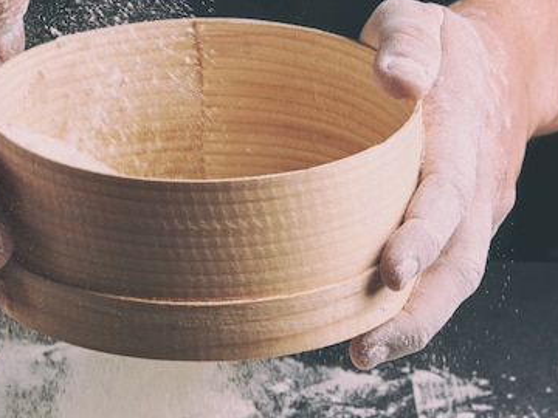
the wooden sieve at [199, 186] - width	20 centimeters
